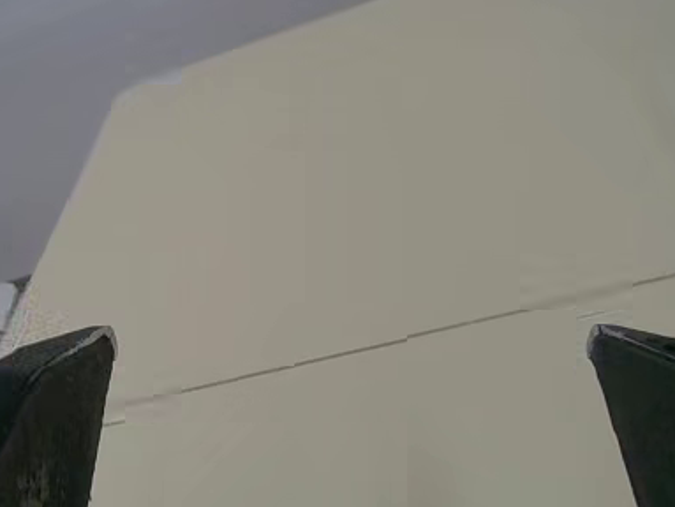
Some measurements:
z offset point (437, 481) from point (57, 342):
0.141 m
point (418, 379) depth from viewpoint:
0.263 m
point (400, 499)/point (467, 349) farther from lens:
Point (467, 349)
